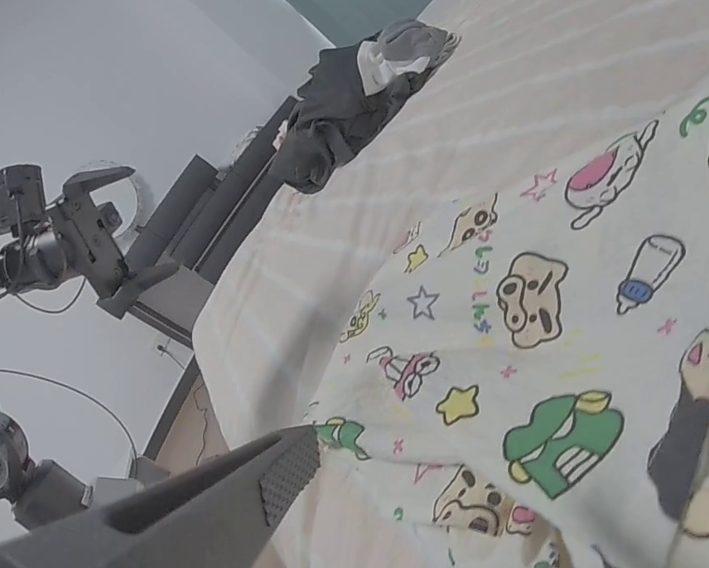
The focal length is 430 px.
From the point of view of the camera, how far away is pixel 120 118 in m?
2.524

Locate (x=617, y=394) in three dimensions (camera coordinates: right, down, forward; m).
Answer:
(0.086, 0.041, 0.128)

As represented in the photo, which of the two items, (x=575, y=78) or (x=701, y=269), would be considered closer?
(x=701, y=269)

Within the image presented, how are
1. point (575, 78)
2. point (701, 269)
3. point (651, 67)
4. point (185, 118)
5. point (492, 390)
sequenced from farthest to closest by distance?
point (185, 118) → point (575, 78) → point (651, 67) → point (492, 390) → point (701, 269)

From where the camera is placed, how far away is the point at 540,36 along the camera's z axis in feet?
1.465

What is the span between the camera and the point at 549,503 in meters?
0.125

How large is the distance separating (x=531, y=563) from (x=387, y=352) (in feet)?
0.540

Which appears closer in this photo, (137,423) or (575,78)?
(575,78)

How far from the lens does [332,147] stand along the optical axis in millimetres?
809

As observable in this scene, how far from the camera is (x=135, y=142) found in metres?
2.589

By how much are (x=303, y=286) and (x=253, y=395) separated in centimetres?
15.8

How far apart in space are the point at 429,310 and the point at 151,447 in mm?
3117

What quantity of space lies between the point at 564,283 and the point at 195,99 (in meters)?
2.894

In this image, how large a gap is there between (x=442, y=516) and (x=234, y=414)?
457 millimetres

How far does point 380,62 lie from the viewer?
0.758 m

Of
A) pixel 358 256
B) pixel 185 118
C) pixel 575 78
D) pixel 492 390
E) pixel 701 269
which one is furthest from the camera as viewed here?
pixel 185 118

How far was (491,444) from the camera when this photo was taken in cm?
16.4

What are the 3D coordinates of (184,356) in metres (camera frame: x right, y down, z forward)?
(-1.126, 0.477, 2.917)

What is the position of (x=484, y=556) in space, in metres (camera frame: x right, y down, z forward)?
(0.044, 0.112, 0.158)

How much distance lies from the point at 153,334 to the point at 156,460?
798 millimetres

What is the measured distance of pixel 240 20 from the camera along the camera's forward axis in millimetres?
2508

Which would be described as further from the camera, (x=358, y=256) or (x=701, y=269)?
(x=358, y=256)

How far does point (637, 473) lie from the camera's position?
10.5 cm
